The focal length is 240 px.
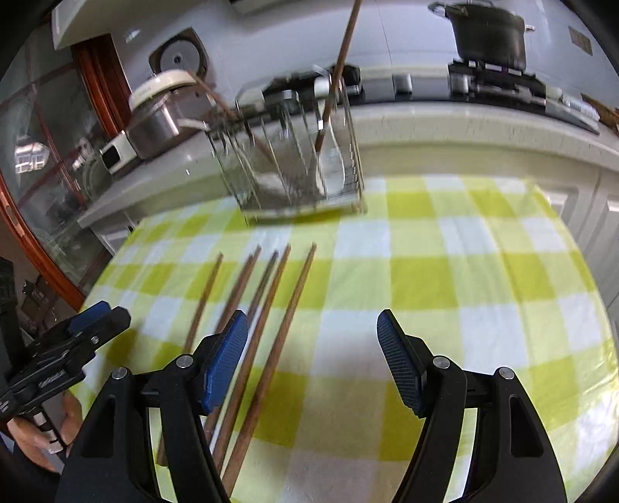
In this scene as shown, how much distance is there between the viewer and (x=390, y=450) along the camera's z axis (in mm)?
106

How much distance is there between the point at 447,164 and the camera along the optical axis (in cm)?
27.6

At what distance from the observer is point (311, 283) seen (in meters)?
0.22

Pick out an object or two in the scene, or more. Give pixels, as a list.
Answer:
- wire utensil rack (293, 166)
- black pot (489, 35)

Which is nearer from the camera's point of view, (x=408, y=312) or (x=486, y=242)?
(x=408, y=312)

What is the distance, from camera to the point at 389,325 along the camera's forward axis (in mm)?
100

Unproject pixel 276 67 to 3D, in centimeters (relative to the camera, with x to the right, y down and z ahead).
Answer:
(-12.6, -68.1, 66.2)

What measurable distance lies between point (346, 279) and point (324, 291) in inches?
0.91

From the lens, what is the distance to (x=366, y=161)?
307 millimetres

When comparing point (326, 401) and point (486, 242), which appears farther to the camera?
point (486, 242)

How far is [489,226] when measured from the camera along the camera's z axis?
207mm

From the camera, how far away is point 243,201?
286 millimetres

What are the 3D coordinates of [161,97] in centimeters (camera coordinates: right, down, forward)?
(-43.7, -46.3, 47.8)

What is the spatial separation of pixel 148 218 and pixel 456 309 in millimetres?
634

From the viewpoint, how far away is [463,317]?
0.15m

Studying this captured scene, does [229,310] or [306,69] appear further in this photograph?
[306,69]

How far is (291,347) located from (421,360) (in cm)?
12.3
